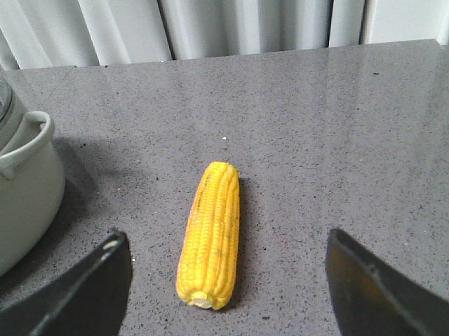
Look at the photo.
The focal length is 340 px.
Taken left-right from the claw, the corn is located 1.2 centimetres to the left.
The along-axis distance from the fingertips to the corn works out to 16.2 centimetres.
